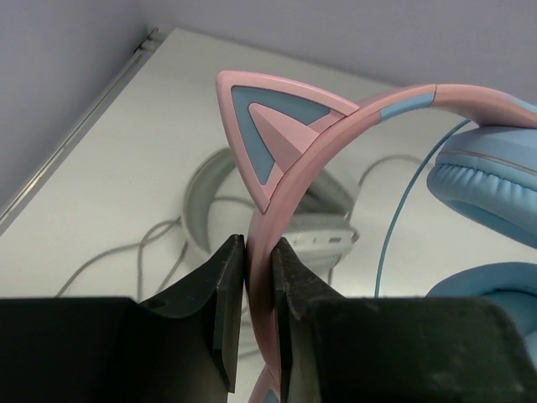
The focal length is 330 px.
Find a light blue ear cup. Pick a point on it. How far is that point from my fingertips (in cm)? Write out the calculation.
Where the fingertips would meet: at (258, 242), depth ≈ 14.9 cm
Light blue ear cup: at (483, 174), depth ≈ 14.1 cm
Forward = object depth − fingertip depth = 14.1 − 14.9 = -0.8 cm
Right of the fingertips ≈ 9.8 cm
Down from the fingertips ≈ -3.0 cm
Distance = √(forward² + right² + down²) = √((-0.8)² + 9.8² + (-3.0)²) = 10.3 cm
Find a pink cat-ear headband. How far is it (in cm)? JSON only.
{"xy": [286, 126], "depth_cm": 12.2}
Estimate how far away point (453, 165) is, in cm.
15.1
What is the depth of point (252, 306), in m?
0.133
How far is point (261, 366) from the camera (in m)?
0.352
